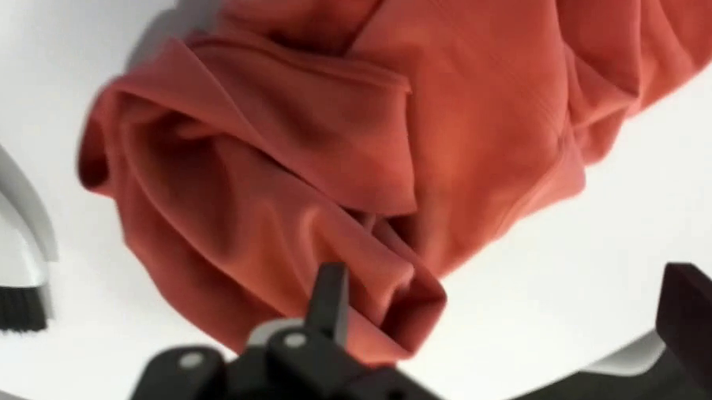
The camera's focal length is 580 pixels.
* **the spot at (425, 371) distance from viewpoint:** 56.7cm
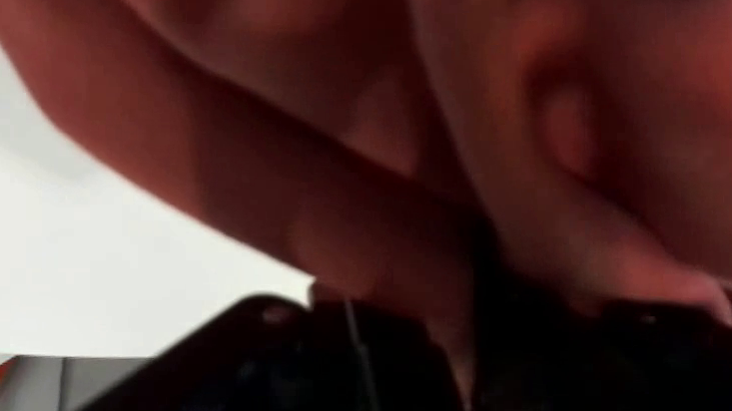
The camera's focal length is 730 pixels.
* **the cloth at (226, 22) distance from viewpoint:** 12.4cm
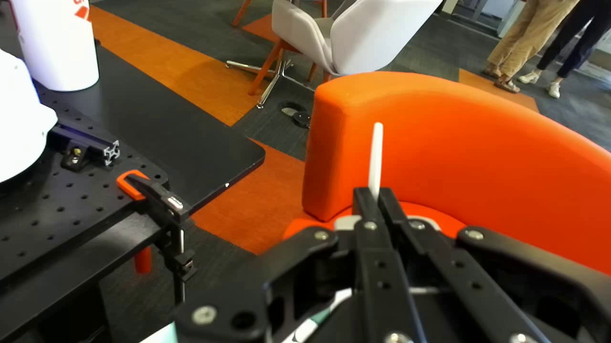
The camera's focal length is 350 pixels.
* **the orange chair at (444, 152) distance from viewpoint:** 96.7cm
